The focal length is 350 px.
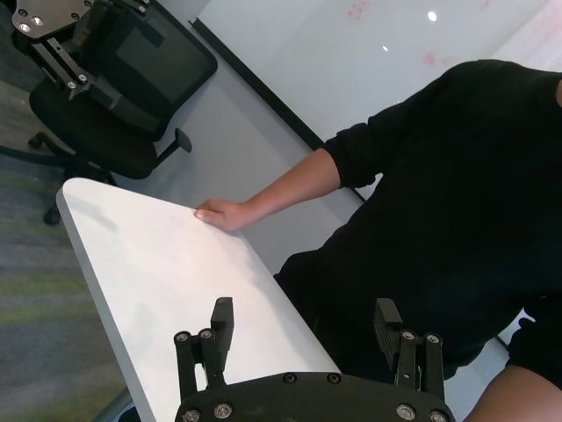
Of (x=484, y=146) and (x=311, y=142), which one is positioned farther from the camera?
(x=311, y=142)

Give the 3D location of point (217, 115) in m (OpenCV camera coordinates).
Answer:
(-0.330, -0.505, 1.798)

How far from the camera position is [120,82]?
175.3 centimetres

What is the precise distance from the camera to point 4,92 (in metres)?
1.942

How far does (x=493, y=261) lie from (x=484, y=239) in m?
0.034

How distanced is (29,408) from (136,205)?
828 mm

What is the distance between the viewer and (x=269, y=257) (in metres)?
1.539

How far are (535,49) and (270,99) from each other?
1.041 metres

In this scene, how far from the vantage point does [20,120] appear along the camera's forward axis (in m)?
1.858

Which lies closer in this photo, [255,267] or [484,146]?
[484,146]

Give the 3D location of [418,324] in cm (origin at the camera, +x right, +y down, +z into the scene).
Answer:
(23.4, 19.0, 58.6)

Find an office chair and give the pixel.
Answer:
(115, 98)

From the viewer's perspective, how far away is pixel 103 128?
60.02 inches

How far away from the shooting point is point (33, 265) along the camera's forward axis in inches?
49.86

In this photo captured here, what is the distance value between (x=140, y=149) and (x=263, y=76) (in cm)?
70.0

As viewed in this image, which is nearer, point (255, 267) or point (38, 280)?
point (255, 267)

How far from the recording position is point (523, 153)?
1.593ft

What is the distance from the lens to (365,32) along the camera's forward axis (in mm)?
1492
